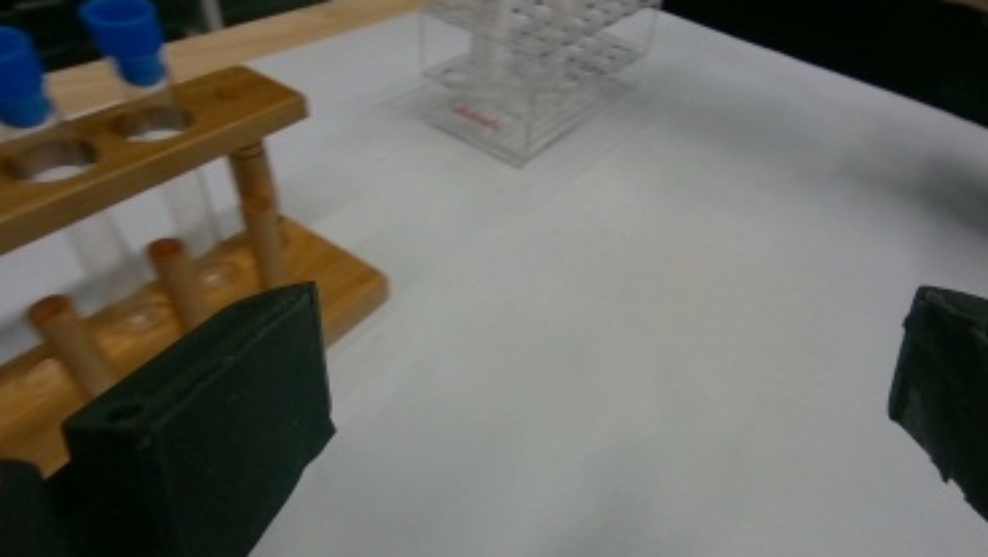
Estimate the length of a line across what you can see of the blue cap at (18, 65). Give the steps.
Actual span ≈ 2.3 cm
Endpoints: (18, 30), (18, 127)
Apparent span = 127 − 30 = 97 px
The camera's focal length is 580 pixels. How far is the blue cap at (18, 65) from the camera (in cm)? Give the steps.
Distance = focal length × actual span ÷ apparent span = 580 × 2.3 ÷ 97 = 13.8 cm
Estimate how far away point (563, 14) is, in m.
0.35
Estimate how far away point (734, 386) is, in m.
0.25
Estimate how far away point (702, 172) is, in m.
0.37
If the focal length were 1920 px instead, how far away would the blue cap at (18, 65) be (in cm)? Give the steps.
Distance = focal length × actual span ÷ apparent span = 1920 × 2.3 ÷ 97 = 45.5 cm
